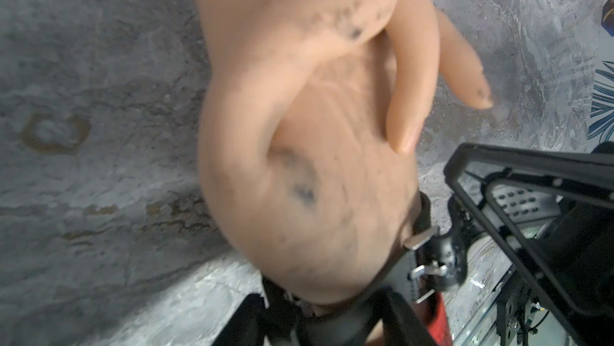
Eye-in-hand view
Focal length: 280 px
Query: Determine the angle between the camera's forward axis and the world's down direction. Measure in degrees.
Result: 37°
